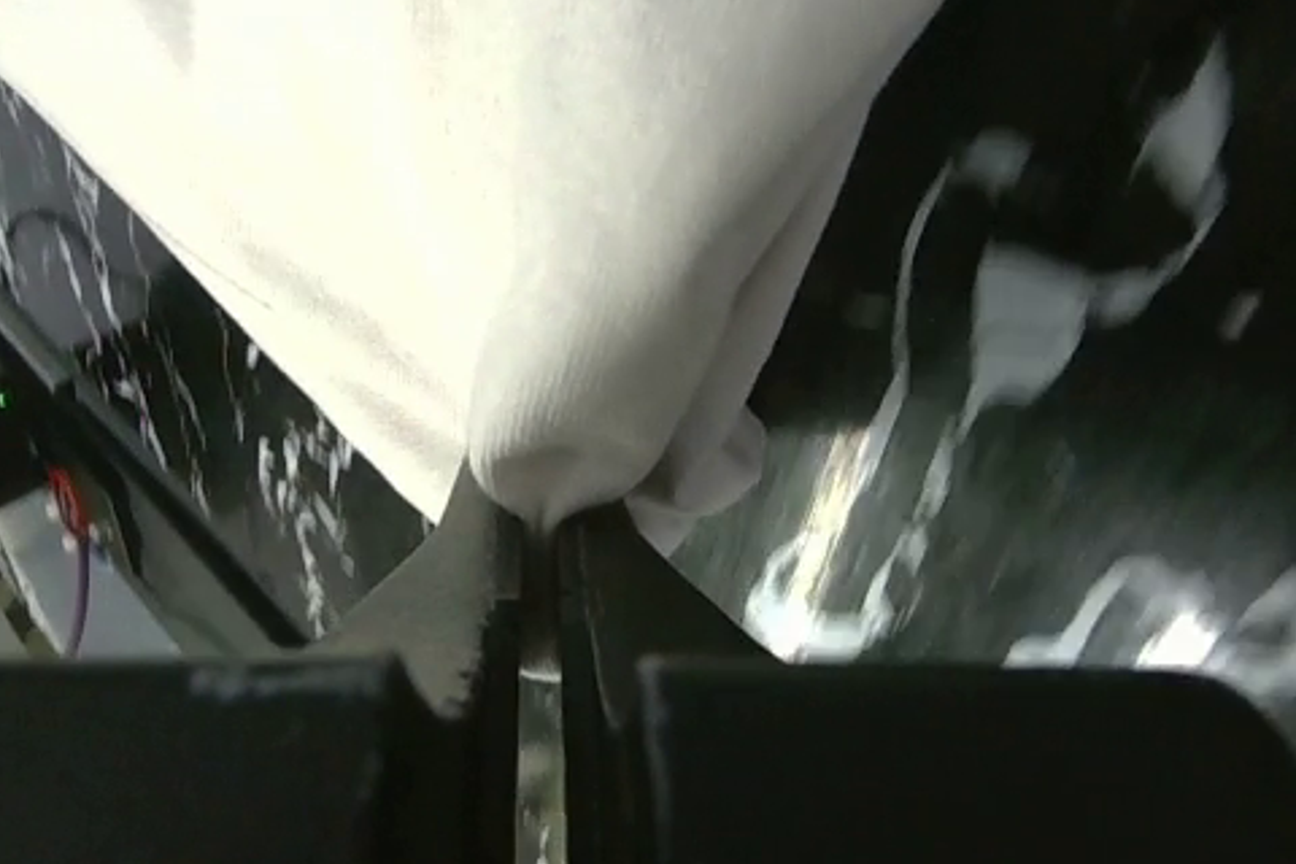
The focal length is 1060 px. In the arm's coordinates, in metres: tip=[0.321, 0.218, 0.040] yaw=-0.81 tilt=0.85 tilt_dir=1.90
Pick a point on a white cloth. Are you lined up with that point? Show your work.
White cloth: pixel (476, 6)
Going straight down, the gripper lands at: (696, 374)
Offset right in the image ≈ -0.021 m
Offset up in the image ≈ 0.058 m
Image right, in the arm's axes = (cos(yaw), sin(yaw)) = (cos(-0.81), sin(-0.81)) = (0.689, -0.724)
Image up, in the arm's axes = (-sin(yaw), cos(yaw)) = (0.724, 0.689)
Move = offset right * image right + offset up * image up = -0.021 * (0.689, -0.724) + 0.058 * (0.724, 0.689) = (0.028, 0.055) m
New position = tip + move = (0.321, 0.218) + (0.028, 0.055) = (0.349, 0.273) m
Length of the move = sqrt(0.028^2 + 0.055^2) = 0.062 m
Lined up (within 0.02 m)? 0.062 >= 0.02, so no
